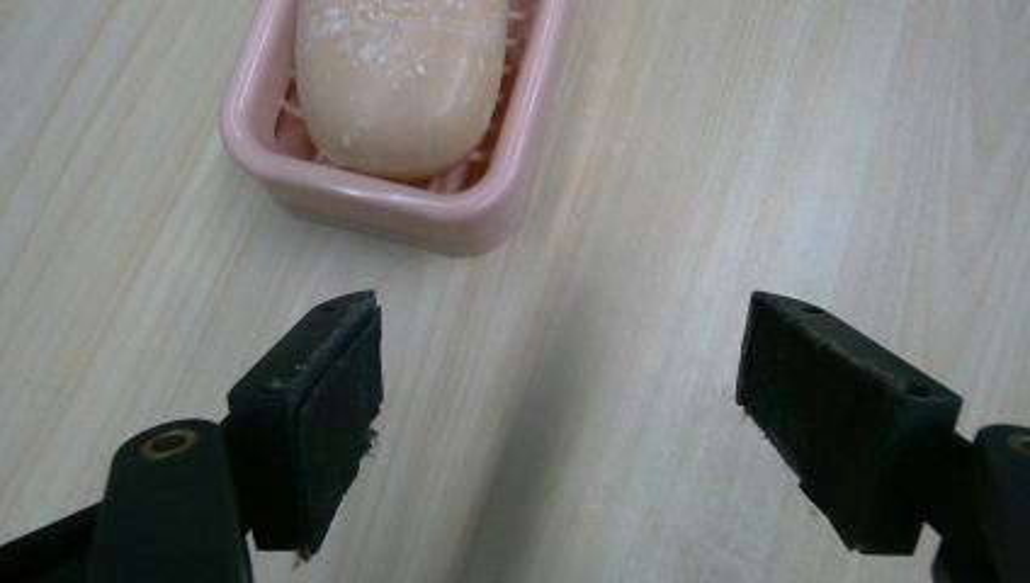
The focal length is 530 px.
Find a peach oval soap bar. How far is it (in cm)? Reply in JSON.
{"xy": [399, 57], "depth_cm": 13.2}
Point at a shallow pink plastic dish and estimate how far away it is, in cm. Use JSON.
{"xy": [453, 212], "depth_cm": 13.8}
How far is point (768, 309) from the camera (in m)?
0.09
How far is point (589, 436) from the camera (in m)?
0.16
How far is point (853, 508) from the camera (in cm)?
7.3
